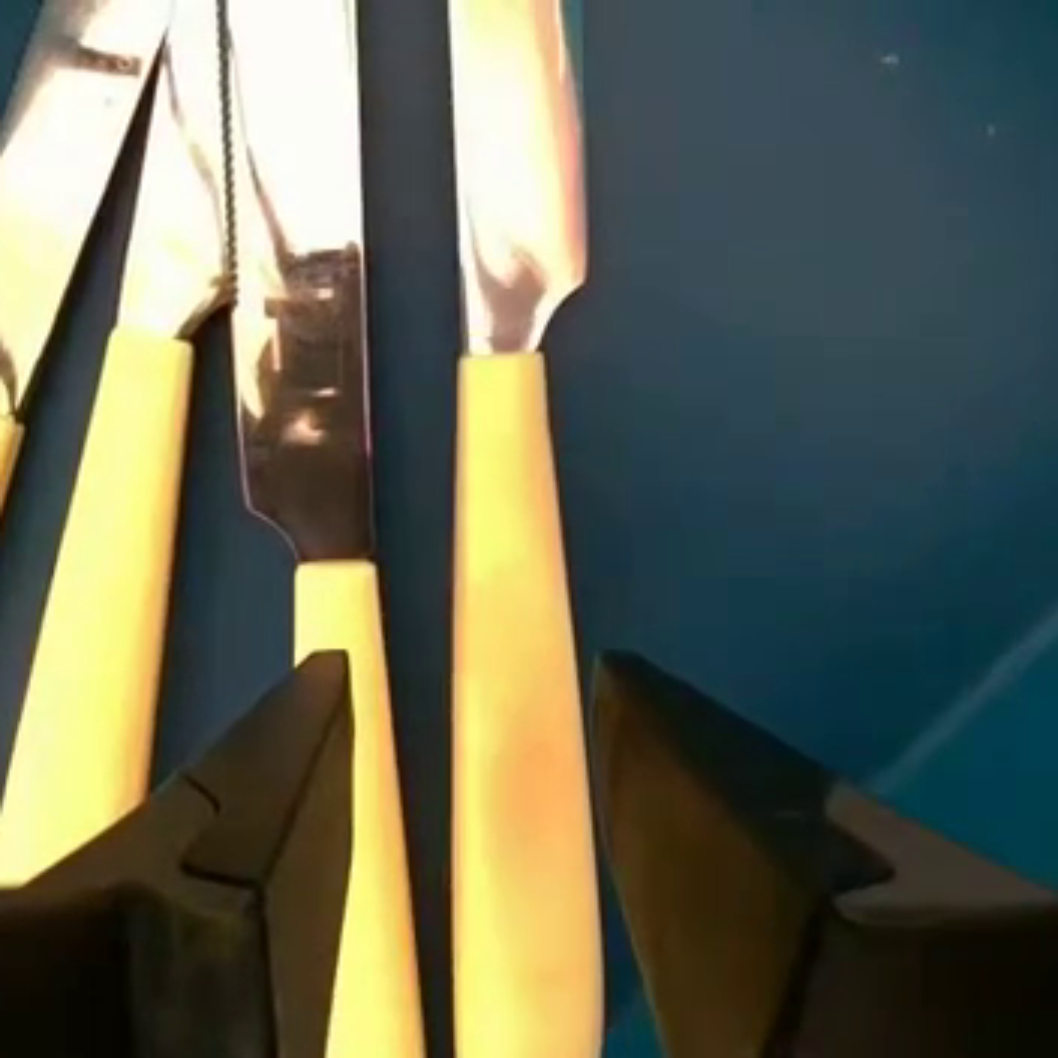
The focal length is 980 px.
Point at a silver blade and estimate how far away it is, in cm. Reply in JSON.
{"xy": [515, 91], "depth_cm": 11.4}
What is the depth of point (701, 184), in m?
0.116
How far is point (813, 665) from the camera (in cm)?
12.8
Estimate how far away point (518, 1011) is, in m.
0.121
